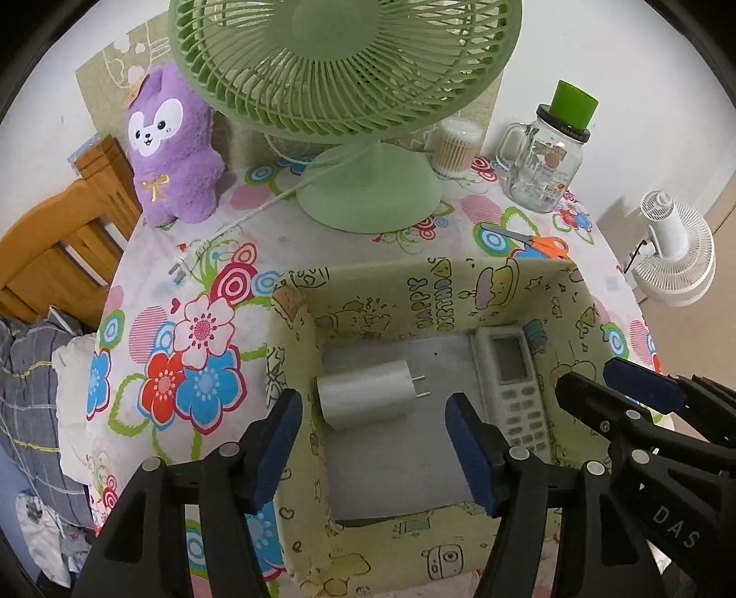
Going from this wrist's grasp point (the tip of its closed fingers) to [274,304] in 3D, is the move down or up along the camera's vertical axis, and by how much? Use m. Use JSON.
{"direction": "up", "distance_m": 0.043}

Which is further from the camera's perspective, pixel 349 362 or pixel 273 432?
pixel 349 362

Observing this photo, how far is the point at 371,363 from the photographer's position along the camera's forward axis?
213mm

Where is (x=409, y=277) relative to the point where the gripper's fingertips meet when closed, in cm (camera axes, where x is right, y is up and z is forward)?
(2.1, 5.8, 2.0)

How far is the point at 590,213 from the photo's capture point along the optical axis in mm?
525

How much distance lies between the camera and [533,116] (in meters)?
0.310

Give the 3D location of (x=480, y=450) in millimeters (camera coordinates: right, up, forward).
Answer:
(33, -40, 76)

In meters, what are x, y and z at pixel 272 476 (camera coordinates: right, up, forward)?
(-0.031, -0.047, 0.074)

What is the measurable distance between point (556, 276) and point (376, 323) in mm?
132

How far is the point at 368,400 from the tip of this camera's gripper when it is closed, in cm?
3.3

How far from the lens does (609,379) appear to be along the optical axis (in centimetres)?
12.3

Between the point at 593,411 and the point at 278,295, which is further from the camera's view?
the point at 278,295

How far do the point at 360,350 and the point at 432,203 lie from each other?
20.0cm

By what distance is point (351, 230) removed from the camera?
0.285 m

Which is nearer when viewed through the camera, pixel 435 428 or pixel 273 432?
pixel 273 432

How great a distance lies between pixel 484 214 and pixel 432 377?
221 millimetres

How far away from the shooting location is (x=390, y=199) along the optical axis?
0.290 metres

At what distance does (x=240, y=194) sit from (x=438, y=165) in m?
0.267

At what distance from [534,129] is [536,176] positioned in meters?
0.062

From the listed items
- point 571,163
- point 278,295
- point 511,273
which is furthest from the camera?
point 571,163

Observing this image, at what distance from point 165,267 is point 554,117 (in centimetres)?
48.1

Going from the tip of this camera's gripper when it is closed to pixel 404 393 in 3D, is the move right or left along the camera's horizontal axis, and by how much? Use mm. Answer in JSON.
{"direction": "right", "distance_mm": 20}

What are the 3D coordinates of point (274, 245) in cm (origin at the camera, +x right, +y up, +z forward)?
(-10.2, 7.9, 27.6)

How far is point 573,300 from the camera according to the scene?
15.7 cm

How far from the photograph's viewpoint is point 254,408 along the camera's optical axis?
20.4 centimetres

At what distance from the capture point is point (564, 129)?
205 millimetres

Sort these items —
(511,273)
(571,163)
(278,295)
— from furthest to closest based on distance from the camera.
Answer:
1. (571,163)
2. (511,273)
3. (278,295)
